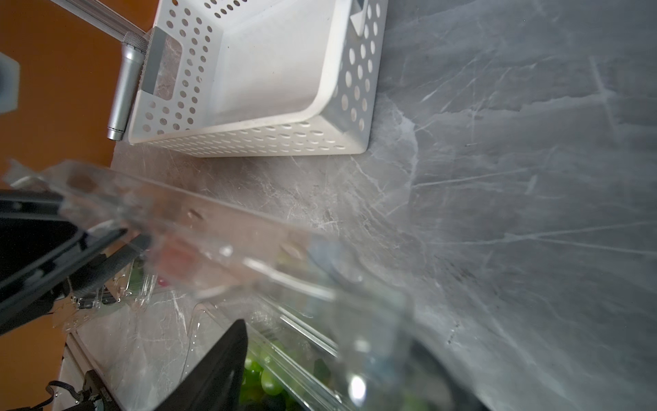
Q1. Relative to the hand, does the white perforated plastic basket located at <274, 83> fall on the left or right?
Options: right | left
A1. left

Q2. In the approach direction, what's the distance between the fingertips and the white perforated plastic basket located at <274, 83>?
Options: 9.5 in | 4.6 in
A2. 9.5 in

